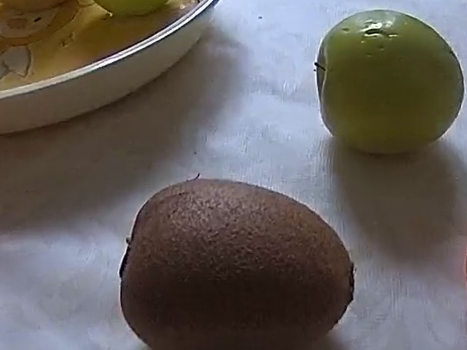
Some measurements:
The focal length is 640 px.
> Which of the brown kiwi or the green apple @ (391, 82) sits with a smaller gap to the image's upper border? Format: JSON
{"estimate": "the green apple"}
> Would the centre of the photo get closer to the green apple if the green apple were nudged slightly leftward? Format: JSON
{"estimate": "yes"}
> To crop the green apple out of this picture while leaving the brown kiwi in, which edge, right or left, should the crop come from? Format: JSON
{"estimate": "right"}
> Suppose the wrist-camera picture is spun 180 degrees. Of the brown kiwi or the green apple, which ends up closer to the image's top? Format: JSON
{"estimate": "the brown kiwi"}
